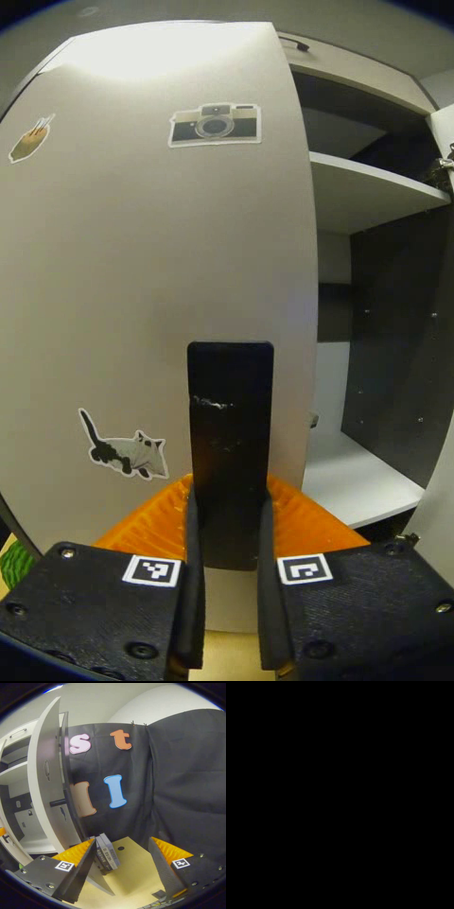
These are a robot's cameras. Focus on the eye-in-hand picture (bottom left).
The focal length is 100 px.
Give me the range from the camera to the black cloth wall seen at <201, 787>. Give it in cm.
About 40.4cm.
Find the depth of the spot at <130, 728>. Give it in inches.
28.7in or so.
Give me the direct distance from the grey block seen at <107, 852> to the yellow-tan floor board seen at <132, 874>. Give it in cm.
Roughly 23.0cm.
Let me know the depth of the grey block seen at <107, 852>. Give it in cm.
It's about 42.5cm away.
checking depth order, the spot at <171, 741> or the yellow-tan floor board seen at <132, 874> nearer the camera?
Should be the yellow-tan floor board seen at <132, 874>.
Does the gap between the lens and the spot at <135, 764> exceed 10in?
Yes
